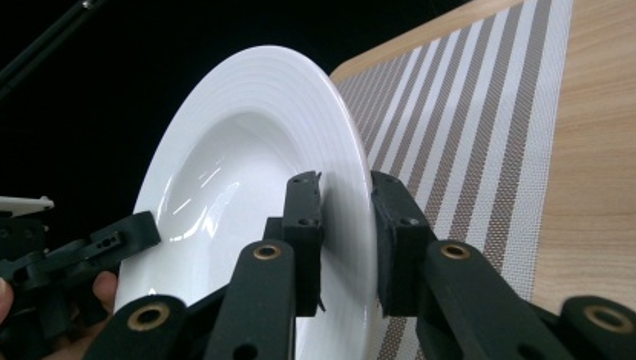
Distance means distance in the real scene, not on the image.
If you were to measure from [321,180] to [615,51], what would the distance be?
216 mm

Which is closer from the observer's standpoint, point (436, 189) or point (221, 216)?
point (221, 216)

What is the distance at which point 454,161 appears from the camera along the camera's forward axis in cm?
23.6

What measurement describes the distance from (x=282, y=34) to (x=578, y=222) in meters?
1.114

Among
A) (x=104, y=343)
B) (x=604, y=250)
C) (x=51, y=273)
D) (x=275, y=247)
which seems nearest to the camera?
(x=104, y=343)

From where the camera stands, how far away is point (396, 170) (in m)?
0.273

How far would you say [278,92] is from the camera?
0.451ft

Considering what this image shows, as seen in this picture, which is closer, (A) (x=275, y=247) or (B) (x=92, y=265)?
(A) (x=275, y=247)

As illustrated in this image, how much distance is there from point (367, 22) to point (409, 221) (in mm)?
1303

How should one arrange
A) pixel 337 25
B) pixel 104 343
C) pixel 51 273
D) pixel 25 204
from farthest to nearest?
pixel 337 25 → pixel 25 204 → pixel 51 273 → pixel 104 343

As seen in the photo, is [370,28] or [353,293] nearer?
[353,293]

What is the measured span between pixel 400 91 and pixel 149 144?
2.838 feet

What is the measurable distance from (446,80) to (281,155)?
0.206 metres

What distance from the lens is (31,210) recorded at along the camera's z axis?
0.254 metres

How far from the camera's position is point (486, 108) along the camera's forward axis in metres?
0.244

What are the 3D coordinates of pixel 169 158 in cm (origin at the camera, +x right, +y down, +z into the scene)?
(-9.7, -1.4, 21.6)

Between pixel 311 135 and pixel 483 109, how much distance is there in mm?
187

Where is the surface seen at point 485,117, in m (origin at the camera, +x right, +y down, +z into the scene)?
(0.120, -0.045, 0.239)

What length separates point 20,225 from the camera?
0.777 ft

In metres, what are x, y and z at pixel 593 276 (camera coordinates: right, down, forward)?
(0.119, 0.042, 0.143)

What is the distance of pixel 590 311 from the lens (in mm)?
55

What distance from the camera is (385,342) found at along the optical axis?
0.191m

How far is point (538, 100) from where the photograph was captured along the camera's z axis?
216mm
